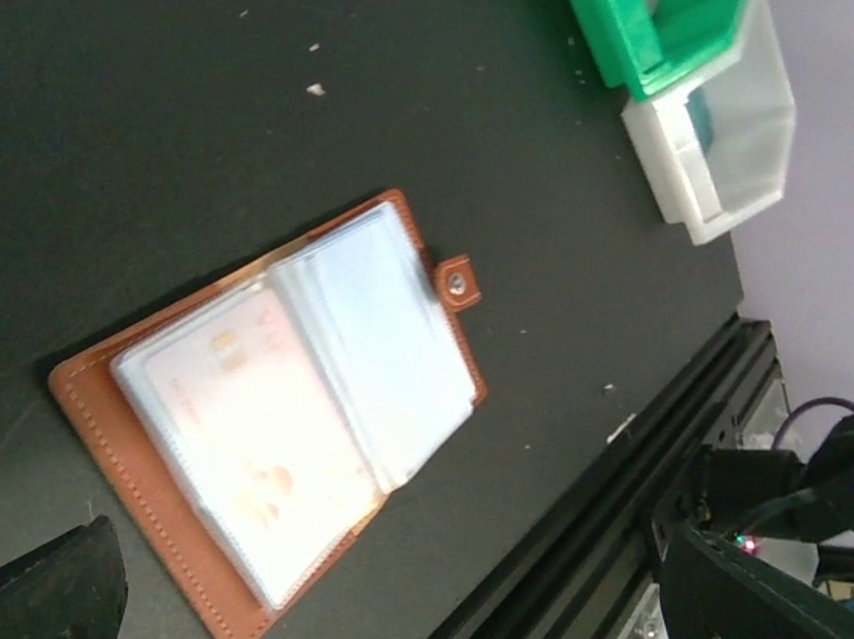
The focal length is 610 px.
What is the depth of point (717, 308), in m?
0.549
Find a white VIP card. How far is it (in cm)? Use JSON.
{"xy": [228, 393], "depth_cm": 18.7}
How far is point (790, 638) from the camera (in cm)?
6.5
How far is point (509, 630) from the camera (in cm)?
29.2
